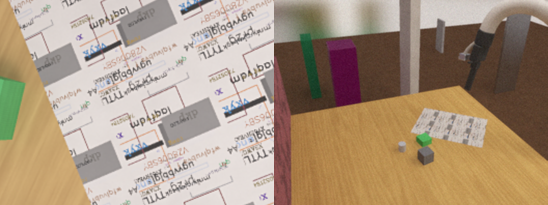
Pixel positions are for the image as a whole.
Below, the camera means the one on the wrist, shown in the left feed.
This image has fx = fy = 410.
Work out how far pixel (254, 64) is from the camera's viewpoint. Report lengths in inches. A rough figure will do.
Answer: roughly 11 inches
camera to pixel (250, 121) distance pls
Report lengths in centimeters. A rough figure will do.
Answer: roughly 28 centimeters
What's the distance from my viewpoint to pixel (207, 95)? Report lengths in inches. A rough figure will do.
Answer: roughly 11 inches
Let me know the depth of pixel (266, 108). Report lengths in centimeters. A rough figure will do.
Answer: roughly 28 centimeters
